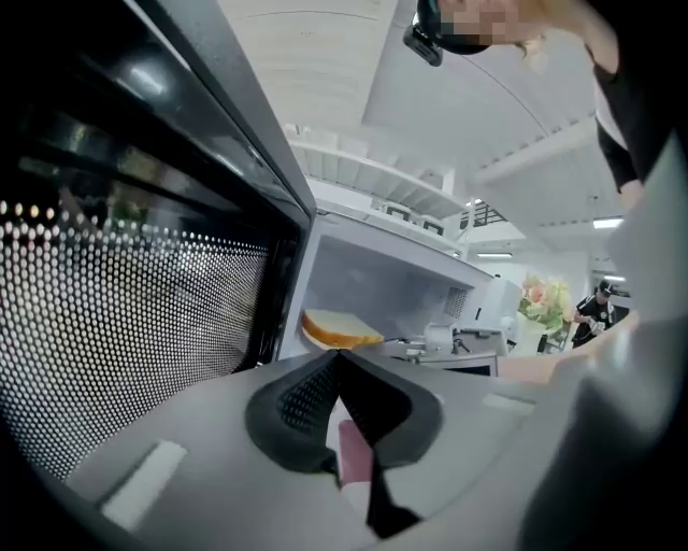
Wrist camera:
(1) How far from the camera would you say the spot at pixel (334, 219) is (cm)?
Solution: 20.2 cm
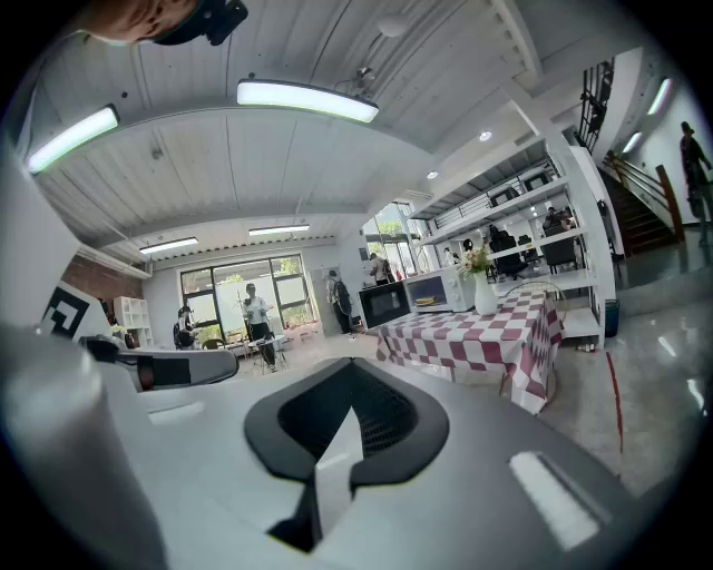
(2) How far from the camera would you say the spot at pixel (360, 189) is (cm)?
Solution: 303.8 cm
